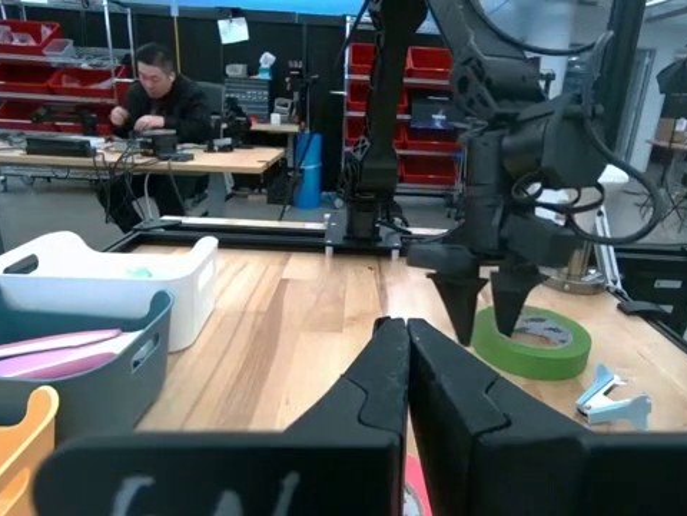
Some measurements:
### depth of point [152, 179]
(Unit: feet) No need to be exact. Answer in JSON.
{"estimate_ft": 7}

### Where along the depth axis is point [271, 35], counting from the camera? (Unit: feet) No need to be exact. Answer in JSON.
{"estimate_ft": 15}

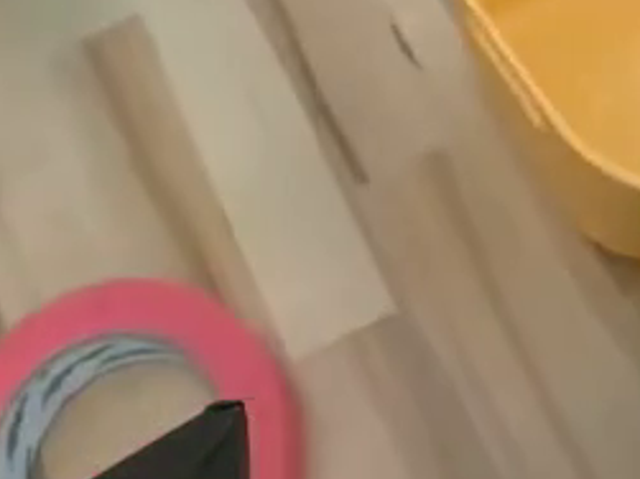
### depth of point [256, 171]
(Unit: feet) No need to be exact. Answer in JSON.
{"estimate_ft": 1}

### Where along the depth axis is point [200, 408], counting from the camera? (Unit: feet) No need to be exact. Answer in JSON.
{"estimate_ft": 1}

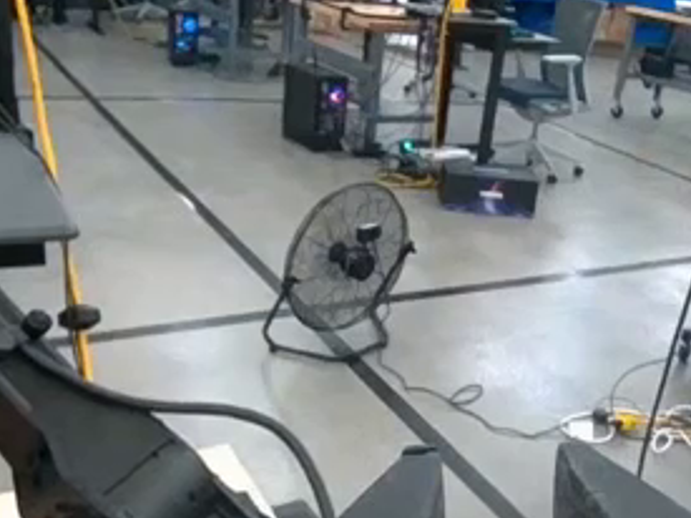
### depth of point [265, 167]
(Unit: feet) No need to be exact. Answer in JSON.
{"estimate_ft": 16}

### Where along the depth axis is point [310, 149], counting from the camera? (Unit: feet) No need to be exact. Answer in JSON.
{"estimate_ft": 18}

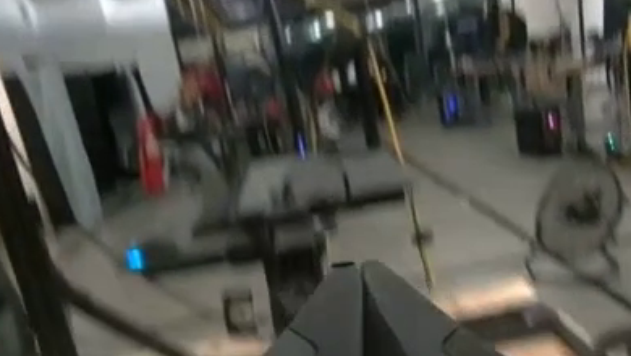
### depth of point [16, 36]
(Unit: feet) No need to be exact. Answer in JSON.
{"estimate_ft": 16}

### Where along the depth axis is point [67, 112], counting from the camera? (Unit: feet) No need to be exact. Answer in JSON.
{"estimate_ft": 17}

